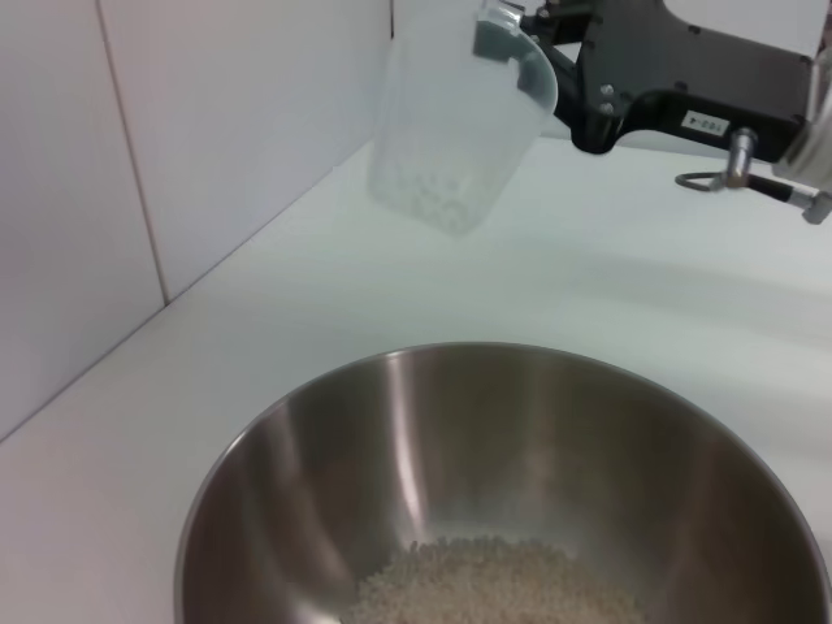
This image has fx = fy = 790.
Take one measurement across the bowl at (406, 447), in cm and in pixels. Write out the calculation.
Physical size ≈ 21.1 cm
Opposite edges: (203, 484), (780, 484)
Apparent size = 780 - 203 = 577 px
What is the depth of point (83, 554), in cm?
38.8
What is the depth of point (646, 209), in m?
0.68
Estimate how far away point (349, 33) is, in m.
0.72
